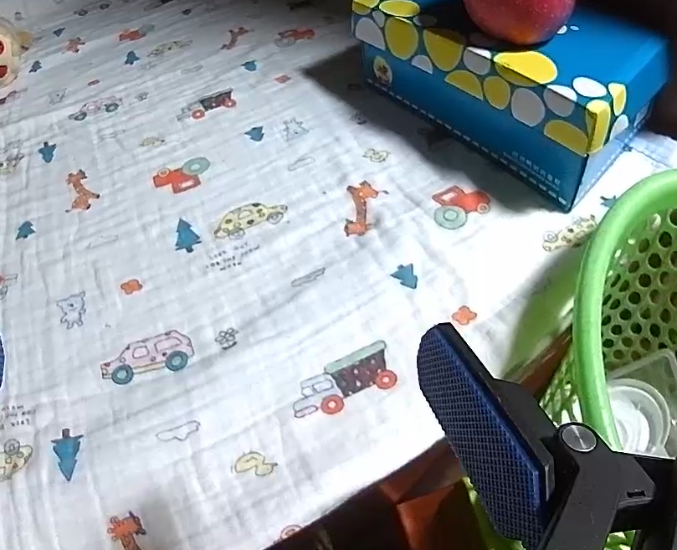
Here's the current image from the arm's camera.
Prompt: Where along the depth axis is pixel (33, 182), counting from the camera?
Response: Roughly 373 millimetres from the viewpoint.

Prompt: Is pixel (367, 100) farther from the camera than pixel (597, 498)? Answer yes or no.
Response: yes

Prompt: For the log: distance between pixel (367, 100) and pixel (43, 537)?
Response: Roughly 399 millimetres.

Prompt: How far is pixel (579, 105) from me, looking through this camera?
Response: About 271 millimetres.

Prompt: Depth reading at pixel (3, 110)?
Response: Around 443 millimetres.

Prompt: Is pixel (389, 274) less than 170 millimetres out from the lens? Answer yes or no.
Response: no

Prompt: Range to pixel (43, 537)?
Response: About 207 millimetres from the camera.

